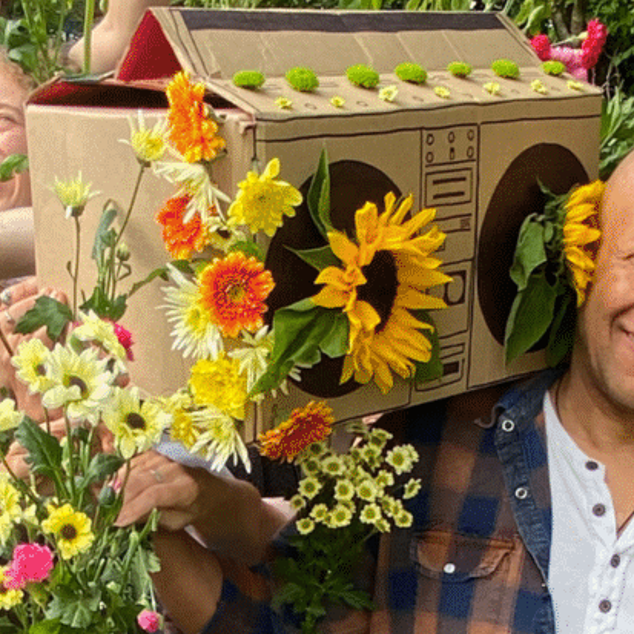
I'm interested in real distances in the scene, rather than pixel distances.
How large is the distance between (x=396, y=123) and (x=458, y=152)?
10 centimetres

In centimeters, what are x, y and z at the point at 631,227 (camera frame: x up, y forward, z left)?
(9, 139, -33)

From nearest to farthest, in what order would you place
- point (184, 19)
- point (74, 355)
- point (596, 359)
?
point (74, 355), point (184, 19), point (596, 359)

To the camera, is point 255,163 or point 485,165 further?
point 485,165

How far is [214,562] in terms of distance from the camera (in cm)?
151

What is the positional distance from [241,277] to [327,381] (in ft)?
0.65

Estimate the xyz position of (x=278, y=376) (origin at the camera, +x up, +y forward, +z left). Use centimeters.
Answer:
(-5, 113, 3)

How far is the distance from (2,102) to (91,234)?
1.08 metres

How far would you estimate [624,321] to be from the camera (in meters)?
1.42

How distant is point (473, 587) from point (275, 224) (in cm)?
64

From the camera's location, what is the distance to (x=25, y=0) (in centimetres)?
144

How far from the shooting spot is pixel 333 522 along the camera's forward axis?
54.3 inches

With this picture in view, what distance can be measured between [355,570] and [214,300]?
626 mm

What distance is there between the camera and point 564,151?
1462mm

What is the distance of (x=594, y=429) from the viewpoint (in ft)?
5.08

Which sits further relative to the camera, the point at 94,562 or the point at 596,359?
the point at 596,359

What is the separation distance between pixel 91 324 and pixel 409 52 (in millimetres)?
563

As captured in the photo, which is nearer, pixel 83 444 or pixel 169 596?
pixel 83 444

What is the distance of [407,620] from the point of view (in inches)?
62.0

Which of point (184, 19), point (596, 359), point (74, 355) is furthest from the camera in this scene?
point (596, 359)

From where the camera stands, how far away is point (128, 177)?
3.98ft

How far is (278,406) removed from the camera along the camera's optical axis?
1186 millimetres

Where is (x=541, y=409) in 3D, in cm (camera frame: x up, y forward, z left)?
(-11, 157, -27)
